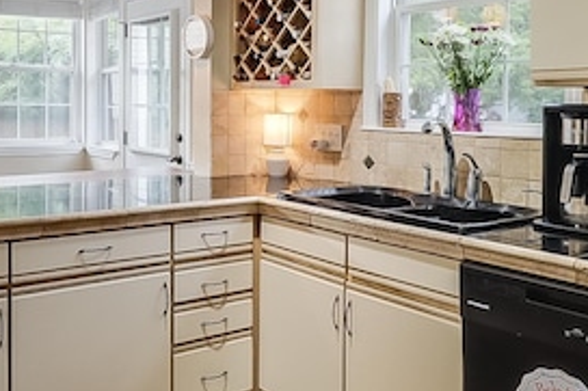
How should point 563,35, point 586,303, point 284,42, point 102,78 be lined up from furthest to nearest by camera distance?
1. point 102,78
2. point 284,42
3. point 563,35
4. point 586,303

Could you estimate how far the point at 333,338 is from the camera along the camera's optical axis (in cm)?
259

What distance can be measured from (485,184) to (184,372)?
1.34 meters

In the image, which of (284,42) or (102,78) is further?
(102,78)

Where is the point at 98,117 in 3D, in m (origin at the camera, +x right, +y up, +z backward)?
(-1.69, 0.67, -5.86)

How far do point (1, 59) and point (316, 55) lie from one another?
3460 mm

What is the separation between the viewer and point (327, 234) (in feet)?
8.46

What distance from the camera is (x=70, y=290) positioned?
238 cm

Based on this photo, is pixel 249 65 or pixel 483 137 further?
pixel 249 65

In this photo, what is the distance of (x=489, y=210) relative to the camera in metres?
2.70

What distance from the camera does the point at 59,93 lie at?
5.83 m

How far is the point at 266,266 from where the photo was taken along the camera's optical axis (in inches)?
113

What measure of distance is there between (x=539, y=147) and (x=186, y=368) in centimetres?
152

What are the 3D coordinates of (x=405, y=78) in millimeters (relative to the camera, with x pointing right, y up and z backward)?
(472, 519, -3175)

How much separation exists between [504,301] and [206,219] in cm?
114

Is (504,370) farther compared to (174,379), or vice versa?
(174,379)

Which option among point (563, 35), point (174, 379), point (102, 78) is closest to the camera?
point (563, 35)

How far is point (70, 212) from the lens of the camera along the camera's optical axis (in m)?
2.33

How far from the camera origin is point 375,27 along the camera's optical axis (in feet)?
10.4

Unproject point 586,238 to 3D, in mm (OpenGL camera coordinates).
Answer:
(815, -113, -2193)

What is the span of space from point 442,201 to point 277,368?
906 mm

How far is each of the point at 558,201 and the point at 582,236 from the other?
15 centimetres

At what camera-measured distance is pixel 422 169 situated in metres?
3.04
